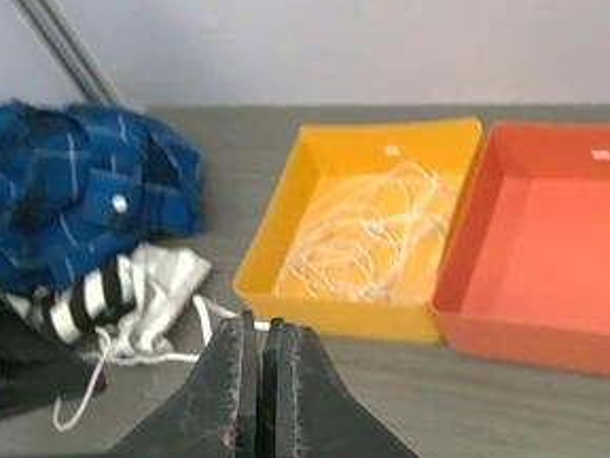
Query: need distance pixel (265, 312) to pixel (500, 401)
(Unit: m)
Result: 0.216 m
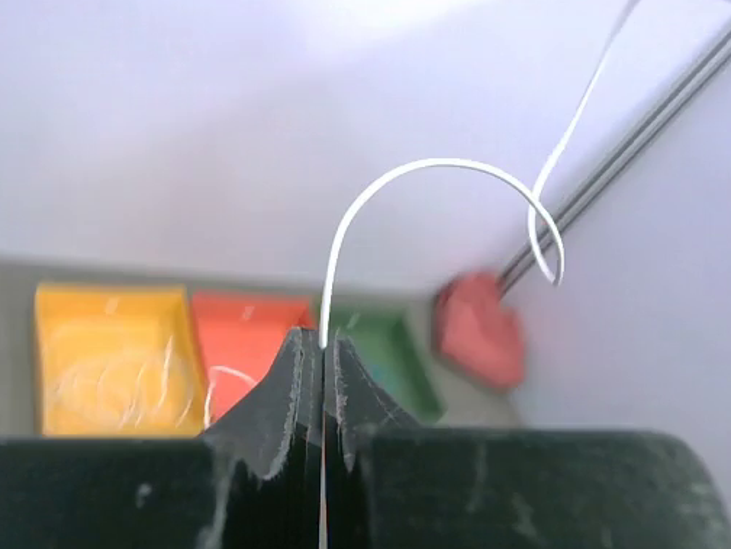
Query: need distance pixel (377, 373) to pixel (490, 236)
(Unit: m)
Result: 0.336 m
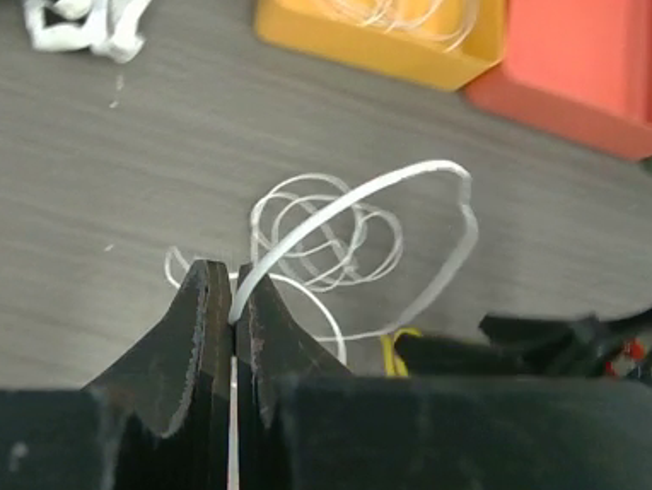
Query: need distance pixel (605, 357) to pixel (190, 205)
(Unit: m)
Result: 0.274 m
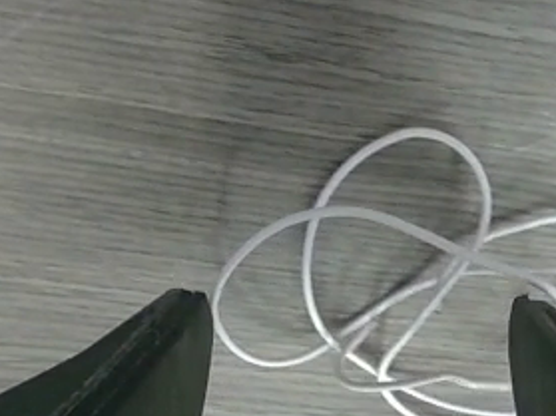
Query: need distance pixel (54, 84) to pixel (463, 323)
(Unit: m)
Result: 0.100 m
